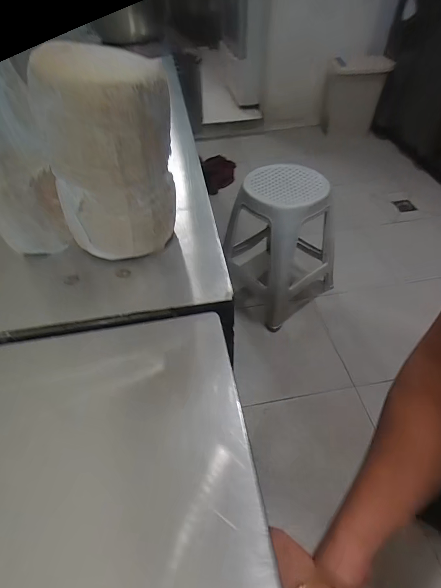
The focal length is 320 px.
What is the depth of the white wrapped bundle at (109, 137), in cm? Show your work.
Endpoints: (97, 45), (109, 260)
Real span ≈ 17.3 cm
Apparent span = sqrt((109 - 97)^2 + (260 - 45)^2) = 215 px
Depth = focal length * real span / apparent span = 320 * 17.3 / 215 = 25.7 cm
